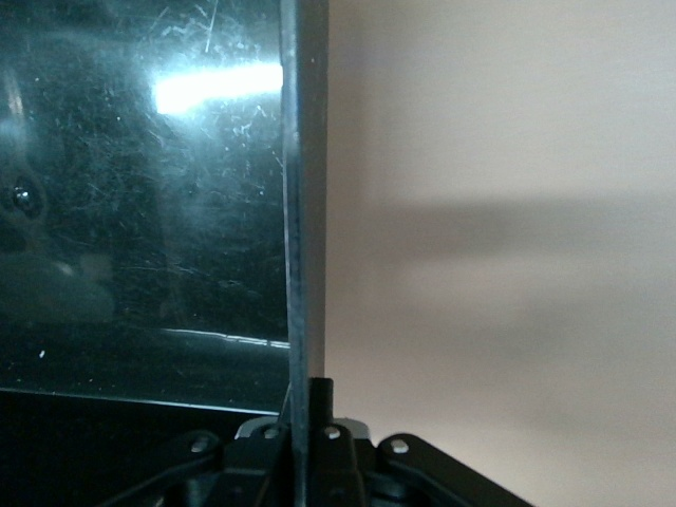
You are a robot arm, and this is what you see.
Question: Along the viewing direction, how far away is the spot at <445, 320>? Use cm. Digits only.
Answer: 24.2

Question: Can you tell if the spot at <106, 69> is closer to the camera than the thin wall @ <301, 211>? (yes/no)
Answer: no

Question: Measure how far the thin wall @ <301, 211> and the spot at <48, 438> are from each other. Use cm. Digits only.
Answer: 19.5

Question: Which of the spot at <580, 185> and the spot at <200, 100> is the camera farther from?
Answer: spot at <580, 185>

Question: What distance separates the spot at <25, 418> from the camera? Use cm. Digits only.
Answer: 20.8

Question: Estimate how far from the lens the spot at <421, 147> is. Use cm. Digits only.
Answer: 22.1

